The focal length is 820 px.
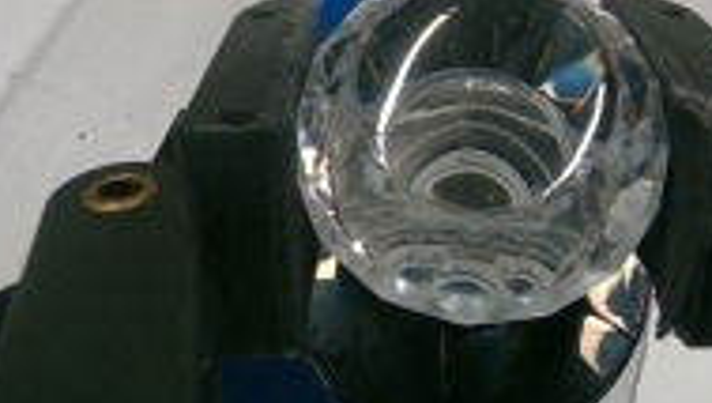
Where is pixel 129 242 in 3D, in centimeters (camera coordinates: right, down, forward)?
(-1.9, 0.3, 7.2)

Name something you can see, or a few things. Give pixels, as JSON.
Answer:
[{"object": "clear faceted knob", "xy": [476, 145]}]

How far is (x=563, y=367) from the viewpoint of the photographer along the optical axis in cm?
10.3

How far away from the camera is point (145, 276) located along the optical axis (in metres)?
0.069

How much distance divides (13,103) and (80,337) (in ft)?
0.626

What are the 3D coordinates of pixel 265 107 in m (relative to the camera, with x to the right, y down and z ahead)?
(-0.009, -0.010, 0.082)

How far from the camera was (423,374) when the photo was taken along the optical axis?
0.102 meters

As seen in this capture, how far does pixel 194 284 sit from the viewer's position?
68 millimetres

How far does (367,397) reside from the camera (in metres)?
0.103

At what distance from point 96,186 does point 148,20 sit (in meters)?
0.171

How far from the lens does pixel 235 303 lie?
8.7cm

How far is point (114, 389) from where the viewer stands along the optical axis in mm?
58

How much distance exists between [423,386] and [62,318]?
0.050 metres

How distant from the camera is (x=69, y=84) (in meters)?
0.235
